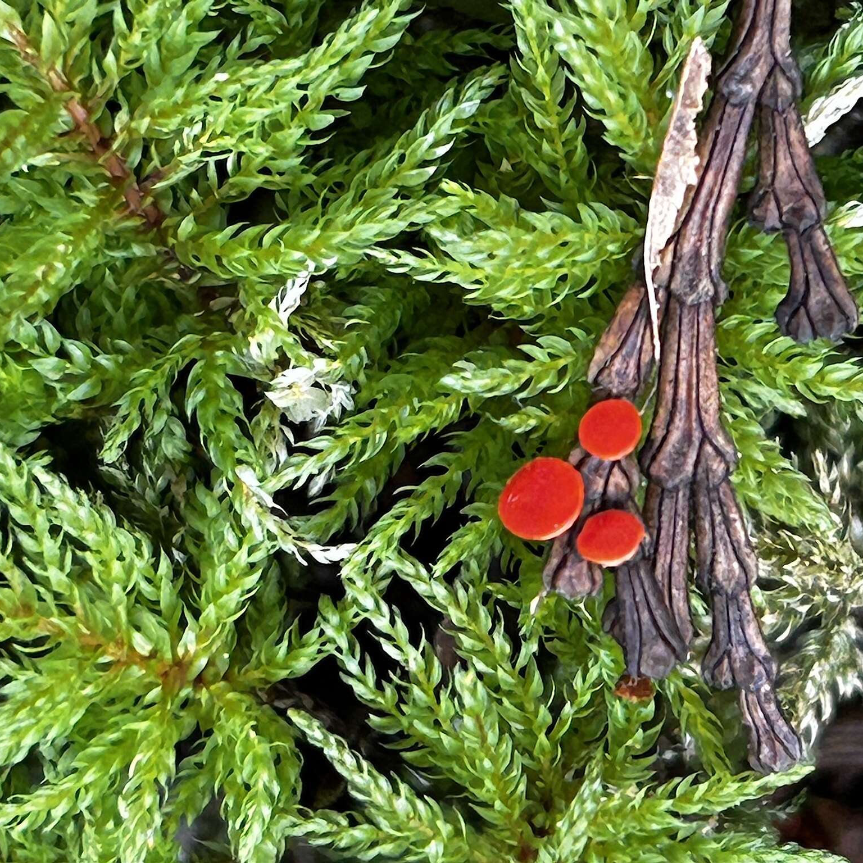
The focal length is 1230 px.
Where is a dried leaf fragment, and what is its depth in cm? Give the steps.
Location: (676, 171)
Opposite edges: (657, 359), (701, 39)
Size in the image = √((701 − 657)² + (359 − 39)²) = 323 px
Real size ≈ 1.1 cm
Distance = focal length × real size / size in the image = 1230 × 1.1 / 323 = 4.2 cm
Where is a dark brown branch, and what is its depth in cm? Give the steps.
Location: (737, 627)
Opposite edges: (701, 482), (772, 768)
Size in the image = √((772 − 701)² + (768 − 482)²) = 295 px
Real size ≈ 1.1 cm
Distance = focal length × real size / size in the image = 1230 × 1.1 / 295 = 4.6 cm
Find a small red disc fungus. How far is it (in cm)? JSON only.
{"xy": [542, 499], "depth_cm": 4.2}
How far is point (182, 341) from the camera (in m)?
0.047
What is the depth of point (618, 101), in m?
0.043
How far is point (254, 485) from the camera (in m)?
0.046
